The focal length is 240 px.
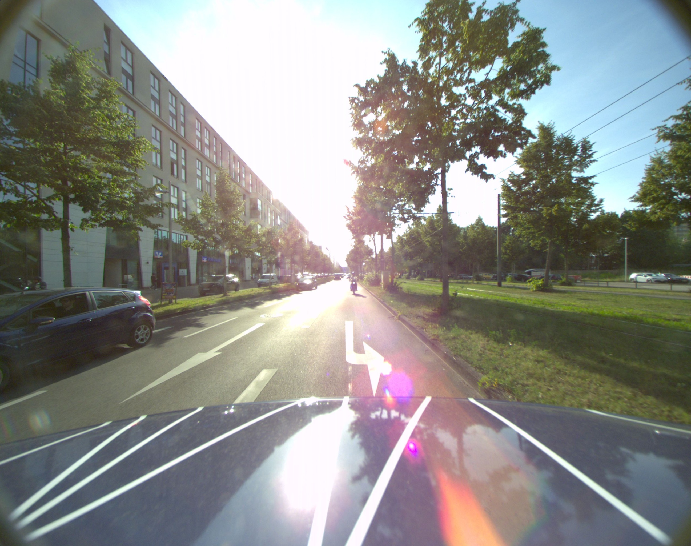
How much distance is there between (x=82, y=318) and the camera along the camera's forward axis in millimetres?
4777

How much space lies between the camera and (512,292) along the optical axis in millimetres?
18559

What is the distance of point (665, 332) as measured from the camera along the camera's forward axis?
20.3ft

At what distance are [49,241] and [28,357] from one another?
22304mm

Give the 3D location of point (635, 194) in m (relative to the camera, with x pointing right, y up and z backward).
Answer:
(23.01, 6.47, -19.36)

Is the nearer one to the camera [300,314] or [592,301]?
[300,314]

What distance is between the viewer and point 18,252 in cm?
1634

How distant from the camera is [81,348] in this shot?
440 cm

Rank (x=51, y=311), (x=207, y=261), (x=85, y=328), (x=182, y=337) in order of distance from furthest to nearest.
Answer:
(x=207, y=261) → (x=182, y=337) → (x=85, y=328) → (x=51, y=311)

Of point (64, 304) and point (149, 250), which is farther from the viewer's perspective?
point (149, 250)

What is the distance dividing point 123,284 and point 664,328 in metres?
35.0

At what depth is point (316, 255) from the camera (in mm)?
56793

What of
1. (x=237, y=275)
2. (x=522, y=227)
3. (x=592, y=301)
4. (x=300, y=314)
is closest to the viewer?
(x=300, y=314)

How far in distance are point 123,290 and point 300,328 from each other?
1020 inches

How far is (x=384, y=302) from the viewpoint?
40.0 feet

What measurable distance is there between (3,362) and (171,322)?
674cm

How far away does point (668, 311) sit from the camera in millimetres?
9391

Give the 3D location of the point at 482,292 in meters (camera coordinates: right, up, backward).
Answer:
(10.62, -1.29, -19.03)

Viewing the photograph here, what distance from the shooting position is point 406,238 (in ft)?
153

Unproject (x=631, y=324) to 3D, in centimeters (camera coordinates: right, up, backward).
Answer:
(831, -143, -710)

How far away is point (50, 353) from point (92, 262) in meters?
23.8

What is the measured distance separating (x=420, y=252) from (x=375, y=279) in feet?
77.0
